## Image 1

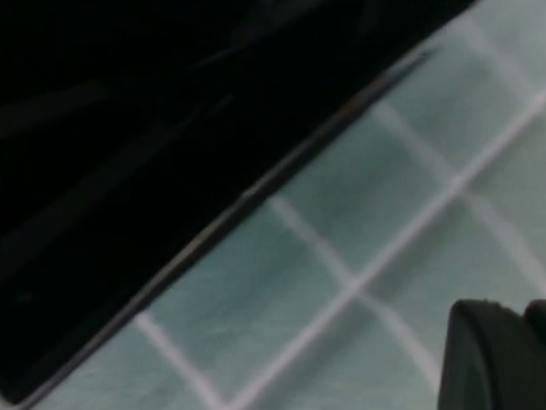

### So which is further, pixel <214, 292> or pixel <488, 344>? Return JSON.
{"result": "pixel <214, 292>"}

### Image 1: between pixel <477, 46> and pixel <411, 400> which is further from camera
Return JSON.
{"result": "pixel <477, 46>"}

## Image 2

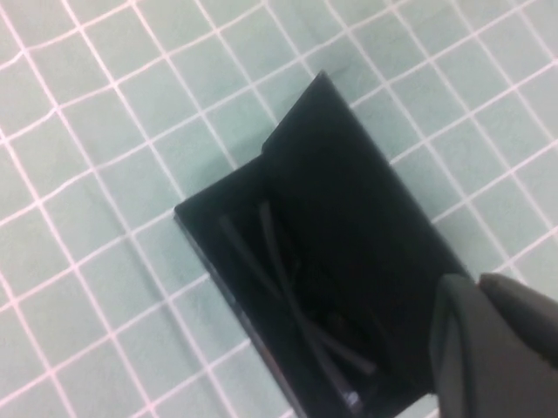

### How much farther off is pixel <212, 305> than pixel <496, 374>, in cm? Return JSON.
{"result_cm": 27.2}

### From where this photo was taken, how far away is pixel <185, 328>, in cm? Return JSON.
{"result_cm": 34.2}

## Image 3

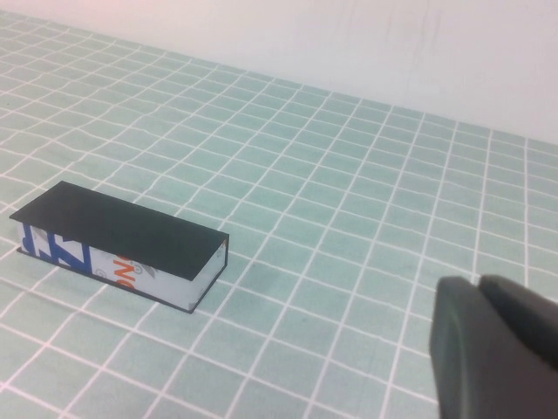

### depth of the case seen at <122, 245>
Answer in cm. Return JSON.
{"result_cm": 44.8}

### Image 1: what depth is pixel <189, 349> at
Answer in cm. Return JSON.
{"result_cm": 16.1}

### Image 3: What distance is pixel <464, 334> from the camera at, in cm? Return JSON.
{"result_cm": 9.3}

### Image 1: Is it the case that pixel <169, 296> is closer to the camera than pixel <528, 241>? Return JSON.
{"result": true}

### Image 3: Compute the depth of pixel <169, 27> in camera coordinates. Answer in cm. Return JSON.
{"result_cm": 93.8}

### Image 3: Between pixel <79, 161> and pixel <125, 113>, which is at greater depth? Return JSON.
{"result": "pixel <125, 113>"}

